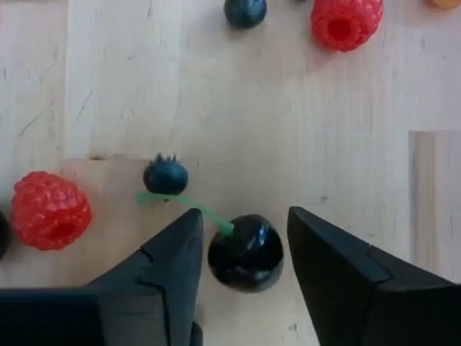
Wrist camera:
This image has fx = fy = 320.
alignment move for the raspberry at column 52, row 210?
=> 2.5 inches left and 0.4 inches up should do it.
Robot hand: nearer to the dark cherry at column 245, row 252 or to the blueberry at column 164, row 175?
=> Looks like the dark cherry.
